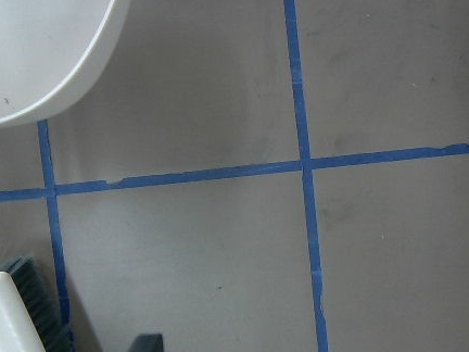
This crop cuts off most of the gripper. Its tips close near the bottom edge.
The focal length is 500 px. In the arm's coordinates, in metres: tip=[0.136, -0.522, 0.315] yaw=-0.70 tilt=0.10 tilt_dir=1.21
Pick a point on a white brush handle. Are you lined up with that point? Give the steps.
White brush handle: at (1, 308)
Where the gripper would land: (303, 222)
Error right in the image: about -0.259 m
Error up in the image: about -0.064 m
Image right, in the arm's axes = (cos(yaw), sin(yaw)) = (cos(-0.70), sin(-0.70)) = (0.765, -0.644)
Image up, in the arm's axes = (-sin(yaw), cos(yaw)) = (0.644, 0.765)
Move = error right * image right + error up * image up = -0.259 * (0.765, -0.644) + (-0.064) * (0.644, 0.765) = (-0.239, 0.118) m
Target = tip + move = (0.136, -0.522) + (-0.239, 0.118) = (-0.103, -0.404) m
Length of the move = sqrt((-0.239)^2 + 0.118^2) = 0.267 m
Lined up (within 0.02 m)? 0.267 >= 0.02, so no
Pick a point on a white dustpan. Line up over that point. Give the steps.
White dustpan: at (28, 0)
Where the gripper would land: (303, 222)
Error right in the image: about -0.249 m
Error up in the image: about 0.209 m
Image right, in the arm's axes = (cos(yaw), sin(yaw)) = (cos(-0.70), sin(-0.70)) = (0.765, -0.644)
Image up, in the arm's axes = (-sin(yaw), cos(yaw)) = (0.644, 0.765)
Move = error right * image right + error up * image up = -0.249 * (0.765, -0.644) + 0.209 * (0.644, 0.765) = (-0.056, 0.320) m
Target = tip + move = (0.136, -0.522) + (-0.056, 0.320) = (0.080, -0.202) m
Length of the move = sqrt((-0.056)^2 + 0.320^2) = 0.325 m
Already lined up (within 0.02 m)? 0.325 >= 0.02, so no
